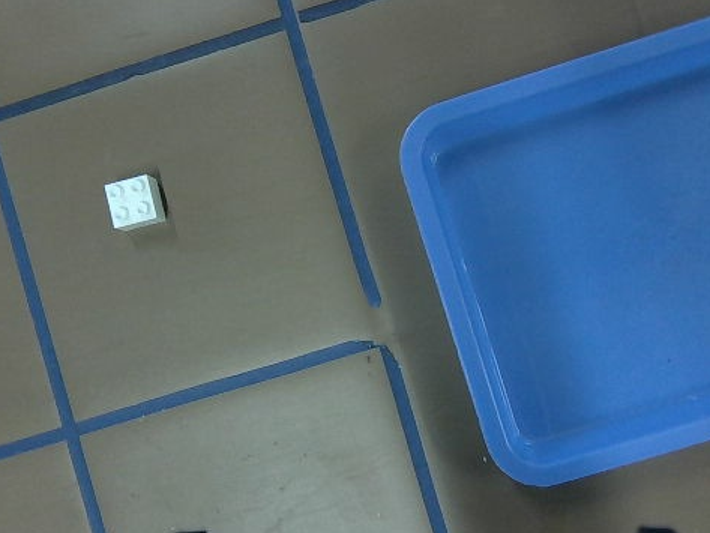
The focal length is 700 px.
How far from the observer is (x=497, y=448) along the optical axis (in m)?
0.458

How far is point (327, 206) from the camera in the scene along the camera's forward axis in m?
0.506

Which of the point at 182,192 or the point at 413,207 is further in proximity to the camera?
the point at 182,192

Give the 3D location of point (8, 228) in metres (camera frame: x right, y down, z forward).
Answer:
(-0.258, -0.028, 0.526)

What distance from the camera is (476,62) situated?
0.501 meters

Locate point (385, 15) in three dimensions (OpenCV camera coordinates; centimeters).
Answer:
(2.2, -18.1, 50.9)

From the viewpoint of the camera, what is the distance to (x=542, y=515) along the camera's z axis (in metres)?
0.483

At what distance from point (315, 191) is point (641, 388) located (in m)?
0.269

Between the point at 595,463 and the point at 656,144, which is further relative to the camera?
the point at 656,144

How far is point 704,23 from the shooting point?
455 millimetres

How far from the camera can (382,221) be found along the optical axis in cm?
50.2

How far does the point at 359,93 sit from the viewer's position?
1.666ft

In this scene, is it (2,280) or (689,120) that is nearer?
(689,120)

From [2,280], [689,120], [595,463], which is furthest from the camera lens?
[2,280]

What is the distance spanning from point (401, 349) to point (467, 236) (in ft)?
0.306

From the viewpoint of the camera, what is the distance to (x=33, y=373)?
51.9 cm

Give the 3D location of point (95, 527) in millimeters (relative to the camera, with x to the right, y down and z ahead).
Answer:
(-190, 192, 509)

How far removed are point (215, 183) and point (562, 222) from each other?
251 millimetres

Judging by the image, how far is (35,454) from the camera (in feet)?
1.691

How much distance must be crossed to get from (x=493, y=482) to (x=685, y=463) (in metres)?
0.134

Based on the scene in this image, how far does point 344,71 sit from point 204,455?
0.974ft

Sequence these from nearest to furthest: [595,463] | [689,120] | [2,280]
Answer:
[595,463]
[689,120]
[2,280]

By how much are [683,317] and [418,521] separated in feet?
0.774
